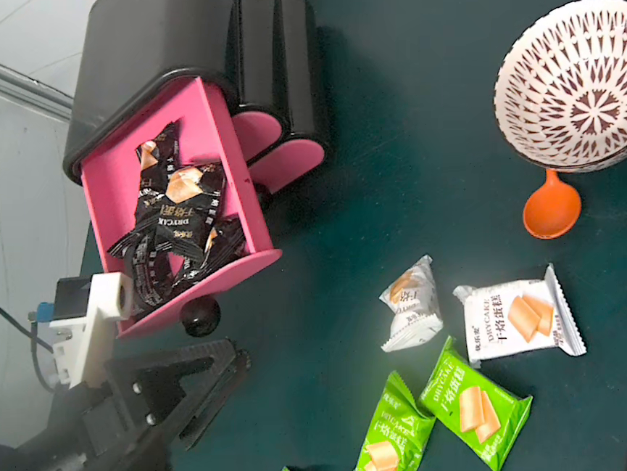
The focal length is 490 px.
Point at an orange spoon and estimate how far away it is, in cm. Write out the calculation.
Pixel: (554, 204)
Edges: (535, 236), (568, 185)
Size in pixels = √((568 - 535)² + (236 - 185)²) = 61 px
Physical size ≈ 4.2 cm
Distance from the camera = focal length · physical size / size in pixels = 490 · 4.2 / 61 = 33.7 cm
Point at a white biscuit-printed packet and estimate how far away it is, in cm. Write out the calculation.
Pixel: (520, 318)
Edges: (466, 333), (569, 308)
Size in pixels = √((569 - 466)² + (333 - 308)²) = 106 px
Physical size ≈ 7.4 cm
Distance from the camera = focal length · physical size / size in pixels = 490 · 7.4 / 106 = 34.2 cm
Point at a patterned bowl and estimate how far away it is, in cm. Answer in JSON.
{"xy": [583, 89], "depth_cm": 36.2}
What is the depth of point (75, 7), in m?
0.653
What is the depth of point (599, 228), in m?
0.339
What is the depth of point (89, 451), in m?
0.308
